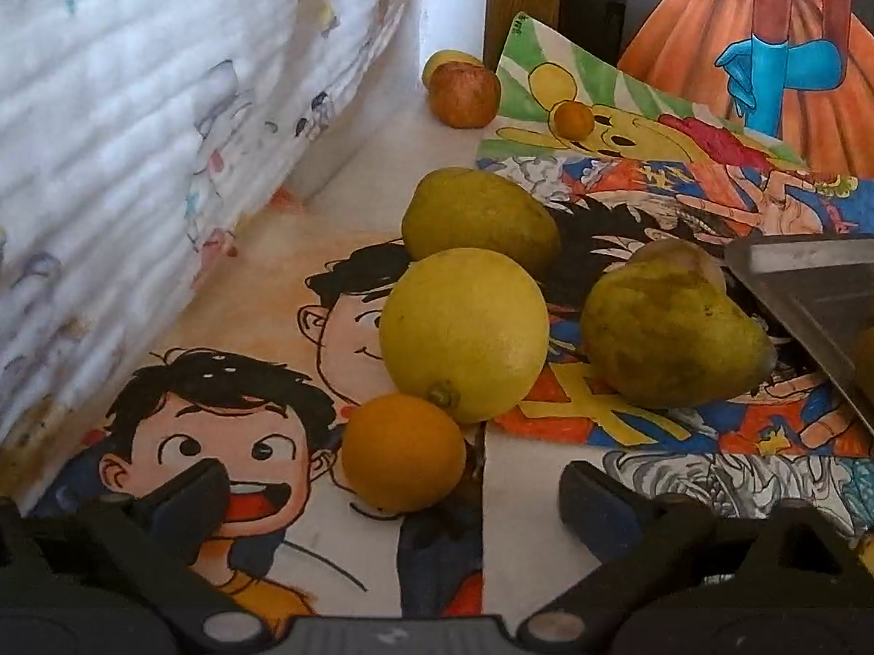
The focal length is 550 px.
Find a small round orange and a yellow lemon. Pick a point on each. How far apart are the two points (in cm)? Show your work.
Small round orange: pixel (403, 451), depth ≈ 14.6 cm
Yellow lemon: pixel (463, 334), depth ≈ 16.2 cm
Offset in the image plane ≈ 3.6 cm
Depth offset = 16.2 - 14.6 = 1.6 cm
Total distance = √(offset in the image plane² + depth offset²) = √(3.6² + 1.6²) = 3.9 cm
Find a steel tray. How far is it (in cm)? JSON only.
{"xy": [837, 278], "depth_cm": 27.8}
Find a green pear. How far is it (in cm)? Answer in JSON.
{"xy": [669, 341], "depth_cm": 16.6}
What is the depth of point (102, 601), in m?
0.06
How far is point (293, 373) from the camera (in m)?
0.20
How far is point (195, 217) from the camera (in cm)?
16.0
